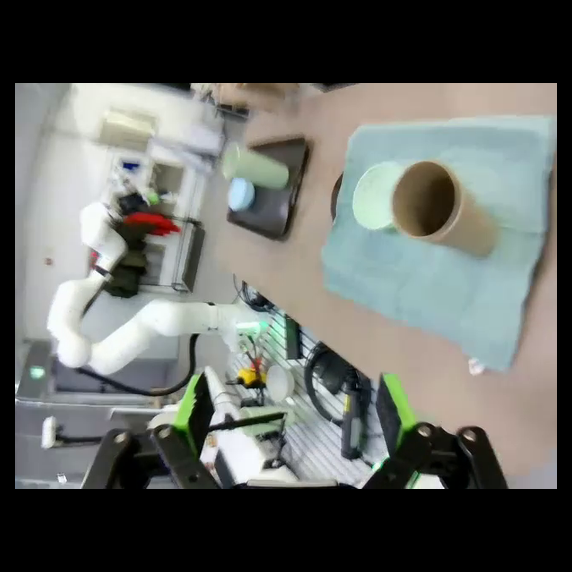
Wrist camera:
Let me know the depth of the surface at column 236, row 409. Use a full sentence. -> Looking through the camera, the surface at column 236, row 409 is about 1111 mm away.
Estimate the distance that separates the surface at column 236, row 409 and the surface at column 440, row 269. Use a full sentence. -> Measured in 3D, the distance from the surface at column 236, row 409 to the surface at column 440, row 269 is 947 mm.
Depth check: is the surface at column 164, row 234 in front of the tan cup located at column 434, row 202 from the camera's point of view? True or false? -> False
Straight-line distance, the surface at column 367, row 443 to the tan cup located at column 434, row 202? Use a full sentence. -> A straight line from the surface at column 367, row 443 to the tan cup located at column 434, row 202 would be 586 mm long.
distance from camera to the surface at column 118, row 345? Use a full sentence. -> The surface at column 118, row 345 appears at a camera distance of 834 mm.
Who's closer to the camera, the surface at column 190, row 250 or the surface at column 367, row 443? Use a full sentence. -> For the surface at column 190, row 250 versus the surface at column 367, row 443, closer to the camera is the surface at column 367, row 443.
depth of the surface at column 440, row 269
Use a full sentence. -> The surface at column 440, row 269 appears at a camera distance of 419 mm.
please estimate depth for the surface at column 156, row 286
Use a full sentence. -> From where the picture was taken, the surface at column 156, row 286 is about 4255 mm away.
